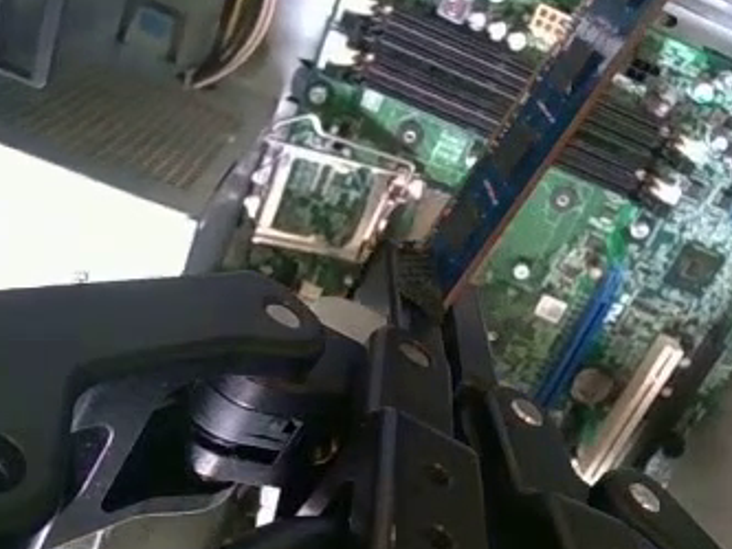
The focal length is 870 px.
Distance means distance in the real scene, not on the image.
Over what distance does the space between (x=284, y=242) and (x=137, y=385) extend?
29.9 cm

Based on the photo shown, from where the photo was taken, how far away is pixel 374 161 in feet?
1.266

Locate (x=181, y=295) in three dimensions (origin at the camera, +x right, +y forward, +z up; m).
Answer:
(-0.022, 0.104, -0.003)

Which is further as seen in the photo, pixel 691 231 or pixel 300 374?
pixel 691 231

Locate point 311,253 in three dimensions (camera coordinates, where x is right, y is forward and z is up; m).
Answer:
(-0.025, 0.409, 0.009)

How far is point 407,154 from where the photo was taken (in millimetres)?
389

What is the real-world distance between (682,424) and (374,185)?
0.661 feet

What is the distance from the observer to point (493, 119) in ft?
1.229

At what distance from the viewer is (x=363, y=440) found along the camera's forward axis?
100mm

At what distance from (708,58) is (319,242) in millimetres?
184

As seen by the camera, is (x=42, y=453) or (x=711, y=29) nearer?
(x=42, y=453)

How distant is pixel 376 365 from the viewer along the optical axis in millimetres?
117

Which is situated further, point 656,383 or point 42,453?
point 656,383

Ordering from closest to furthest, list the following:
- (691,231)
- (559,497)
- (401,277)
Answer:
(559,497) < (401,277) < (691,231)

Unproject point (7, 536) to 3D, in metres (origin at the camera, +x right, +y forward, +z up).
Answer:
(-0.027, 0.065, -0.020)

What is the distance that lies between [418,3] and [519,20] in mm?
42

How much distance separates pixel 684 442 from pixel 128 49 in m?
0.328

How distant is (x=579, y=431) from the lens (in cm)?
43.9

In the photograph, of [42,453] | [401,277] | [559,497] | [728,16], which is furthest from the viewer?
[728,16]

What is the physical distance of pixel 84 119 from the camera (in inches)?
11.48

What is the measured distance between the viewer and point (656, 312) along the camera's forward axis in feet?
1.346

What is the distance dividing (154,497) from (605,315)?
0.326 meters

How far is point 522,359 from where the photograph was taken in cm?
42.7
